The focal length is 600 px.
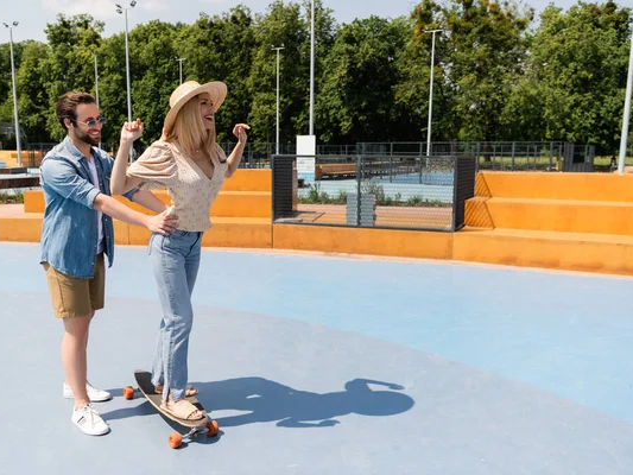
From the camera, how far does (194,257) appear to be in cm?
341

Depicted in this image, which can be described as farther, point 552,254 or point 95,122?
point 552,254

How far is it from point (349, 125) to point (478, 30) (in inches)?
451

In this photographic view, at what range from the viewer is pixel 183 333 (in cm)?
337

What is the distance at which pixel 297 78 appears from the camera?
159 feet

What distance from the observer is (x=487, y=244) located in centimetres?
868

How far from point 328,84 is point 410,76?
6763 mm

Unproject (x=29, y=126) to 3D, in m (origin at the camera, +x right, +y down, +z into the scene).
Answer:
(-30.29, -11.70, 62.84)

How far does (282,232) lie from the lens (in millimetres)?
9805

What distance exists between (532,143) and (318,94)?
21.8 metres

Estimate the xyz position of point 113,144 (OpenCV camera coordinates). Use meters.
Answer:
(-17.11, -7.86, 50.34)

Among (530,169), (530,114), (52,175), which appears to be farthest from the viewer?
(530,114)

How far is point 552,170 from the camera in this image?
1085 inches

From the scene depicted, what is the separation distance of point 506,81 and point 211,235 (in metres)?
36.1

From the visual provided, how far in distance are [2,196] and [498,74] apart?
110ft

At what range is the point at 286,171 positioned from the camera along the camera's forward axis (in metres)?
9.88

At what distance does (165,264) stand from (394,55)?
162 feet

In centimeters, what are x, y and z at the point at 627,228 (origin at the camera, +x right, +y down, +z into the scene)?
(444, -13, 864)

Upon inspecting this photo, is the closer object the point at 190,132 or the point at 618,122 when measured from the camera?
the point at 190,132

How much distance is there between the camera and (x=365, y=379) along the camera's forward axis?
14.5 ft

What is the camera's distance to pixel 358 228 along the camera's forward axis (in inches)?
370

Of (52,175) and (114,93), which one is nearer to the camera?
(52,175)

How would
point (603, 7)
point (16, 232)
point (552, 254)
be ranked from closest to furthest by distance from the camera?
point (552, 254) < point (16, 232) < point (603, 7)
